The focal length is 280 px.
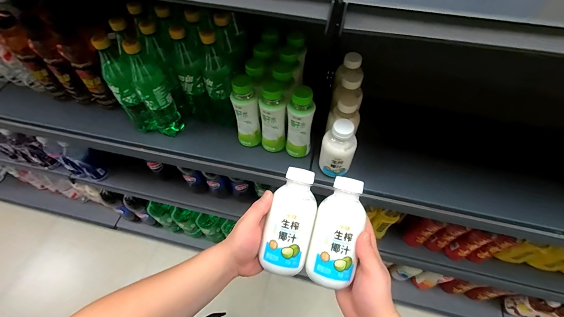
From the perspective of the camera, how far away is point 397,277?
119.5 centimetres

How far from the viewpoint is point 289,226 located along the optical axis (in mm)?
365

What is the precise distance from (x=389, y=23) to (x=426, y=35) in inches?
1.76

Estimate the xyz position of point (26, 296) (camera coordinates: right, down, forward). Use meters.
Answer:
(-1.239, 0.670, 1.336)

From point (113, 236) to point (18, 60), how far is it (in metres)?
0.99

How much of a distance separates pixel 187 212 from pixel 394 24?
3.790ft

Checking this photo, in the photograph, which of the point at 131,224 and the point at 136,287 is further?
the point at 131,224

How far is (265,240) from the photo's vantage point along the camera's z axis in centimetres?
38.0

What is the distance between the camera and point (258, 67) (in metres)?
0.58

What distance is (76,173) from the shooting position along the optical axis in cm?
102.8

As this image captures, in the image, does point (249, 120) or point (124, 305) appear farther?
point (249, 120)

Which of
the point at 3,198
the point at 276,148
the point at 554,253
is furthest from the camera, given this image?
the point at 3,198

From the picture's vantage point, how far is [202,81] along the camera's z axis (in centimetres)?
60.5

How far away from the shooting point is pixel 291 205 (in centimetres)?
37.5

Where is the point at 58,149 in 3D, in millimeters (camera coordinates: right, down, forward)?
(-732, -31, 902)

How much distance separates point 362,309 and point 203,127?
0.57m

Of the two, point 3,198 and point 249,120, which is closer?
point 249,120

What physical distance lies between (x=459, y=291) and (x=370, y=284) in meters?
1.11

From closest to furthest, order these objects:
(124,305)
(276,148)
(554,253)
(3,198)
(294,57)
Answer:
(124,305) → (294,57) → (276,148) → (554,253) → (3,198)

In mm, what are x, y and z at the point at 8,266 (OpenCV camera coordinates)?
(-1427, 562, 1435)

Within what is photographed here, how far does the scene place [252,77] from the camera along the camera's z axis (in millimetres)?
572

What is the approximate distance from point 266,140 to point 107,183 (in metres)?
0.77

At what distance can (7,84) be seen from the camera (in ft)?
2.58
